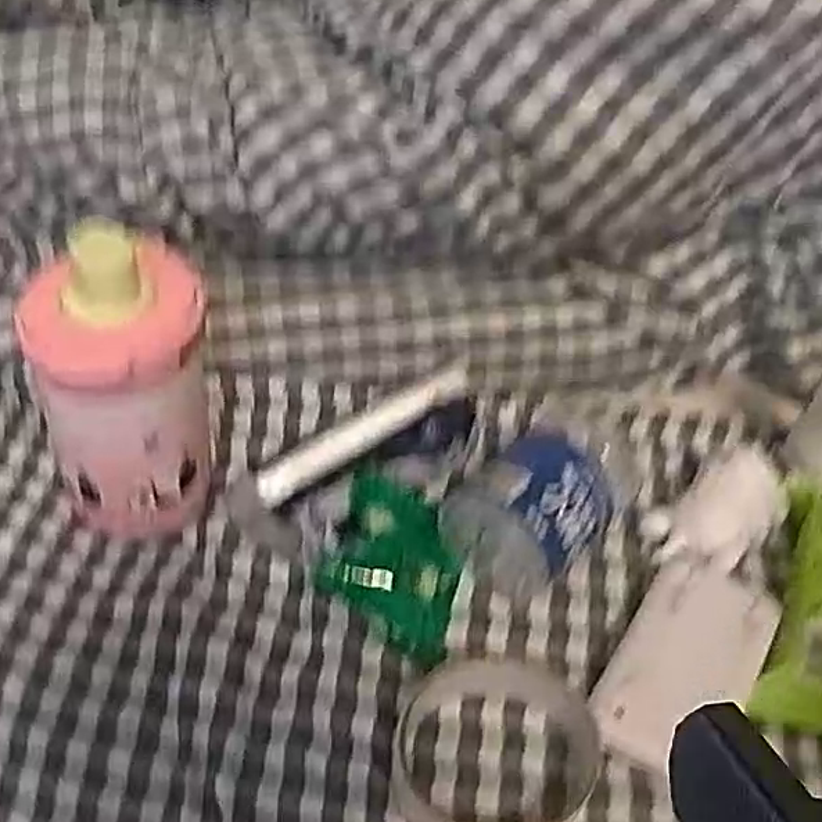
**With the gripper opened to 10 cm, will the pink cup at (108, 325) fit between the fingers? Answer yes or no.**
yes

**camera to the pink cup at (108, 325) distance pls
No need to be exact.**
35 cm

